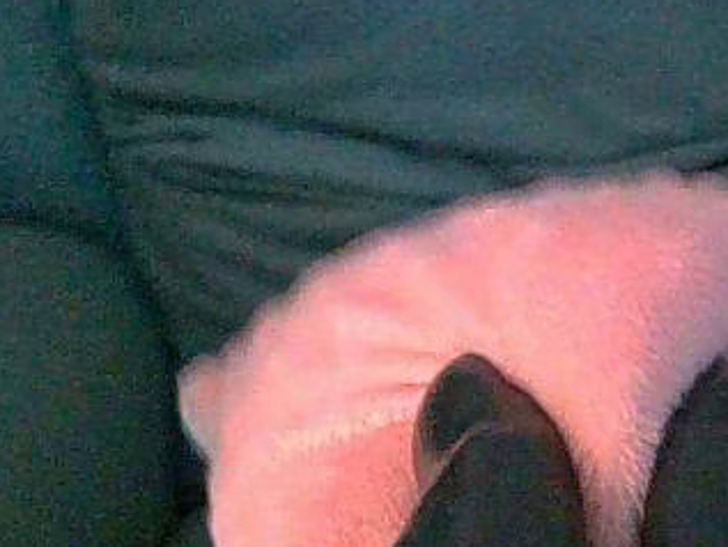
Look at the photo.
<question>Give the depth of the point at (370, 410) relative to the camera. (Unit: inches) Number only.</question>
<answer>4.7</answer>
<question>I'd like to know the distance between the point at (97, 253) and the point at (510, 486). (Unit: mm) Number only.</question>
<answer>555</answer>
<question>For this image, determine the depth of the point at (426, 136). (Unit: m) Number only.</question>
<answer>0.505</answer>
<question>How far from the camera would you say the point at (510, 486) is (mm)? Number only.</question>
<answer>69</answer>
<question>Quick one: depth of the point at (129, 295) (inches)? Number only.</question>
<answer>22.8</answer>
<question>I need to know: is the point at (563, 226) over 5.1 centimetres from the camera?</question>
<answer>yep</answer>
